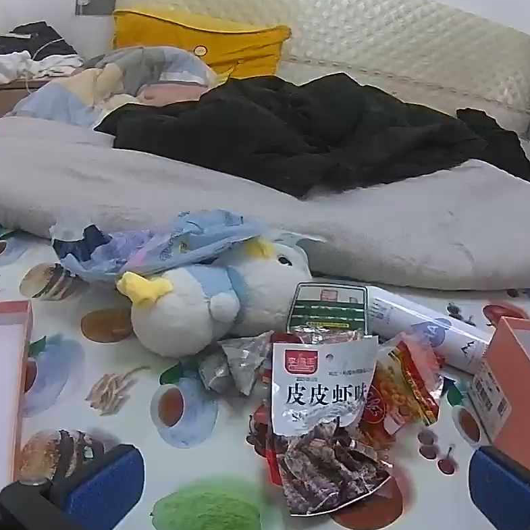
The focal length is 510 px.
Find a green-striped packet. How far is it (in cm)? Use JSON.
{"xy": [329, 311], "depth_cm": 59.8}
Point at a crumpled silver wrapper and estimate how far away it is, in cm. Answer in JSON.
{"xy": [235, 368], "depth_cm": 51.5}
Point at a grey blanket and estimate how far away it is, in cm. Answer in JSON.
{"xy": [188, 186], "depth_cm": 76.8}
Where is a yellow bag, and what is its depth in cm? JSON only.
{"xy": [201, 41], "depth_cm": 158.4}
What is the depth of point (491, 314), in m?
0.78
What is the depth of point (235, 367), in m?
0.52
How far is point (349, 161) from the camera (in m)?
0.89
